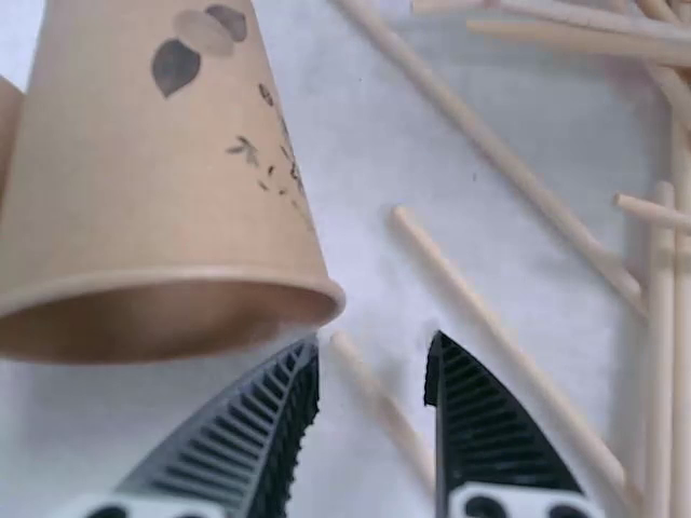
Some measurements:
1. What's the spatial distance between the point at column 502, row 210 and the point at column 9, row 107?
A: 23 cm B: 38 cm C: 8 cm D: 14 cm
D
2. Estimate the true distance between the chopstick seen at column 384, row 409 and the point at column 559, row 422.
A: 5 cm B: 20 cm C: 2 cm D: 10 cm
A
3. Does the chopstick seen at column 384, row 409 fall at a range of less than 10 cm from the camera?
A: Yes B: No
B
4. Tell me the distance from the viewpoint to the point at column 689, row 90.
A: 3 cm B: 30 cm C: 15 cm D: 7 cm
C
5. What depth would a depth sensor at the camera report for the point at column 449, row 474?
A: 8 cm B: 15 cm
A
